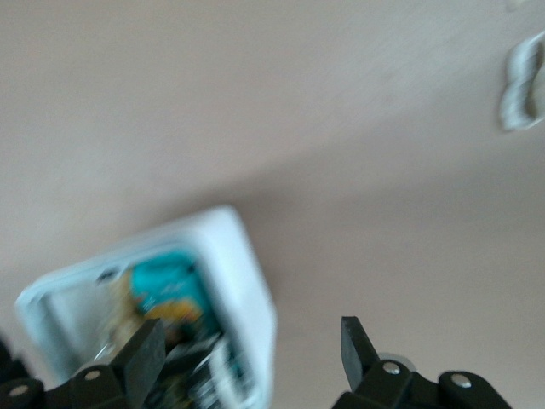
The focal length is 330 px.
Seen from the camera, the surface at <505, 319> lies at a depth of 13 inches.
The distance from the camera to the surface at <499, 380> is 14 inches.
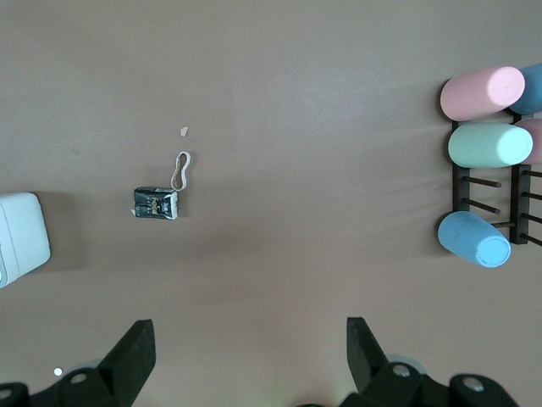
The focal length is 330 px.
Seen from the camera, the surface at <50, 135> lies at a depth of 24 inches.
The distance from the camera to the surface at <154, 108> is 23 inches.
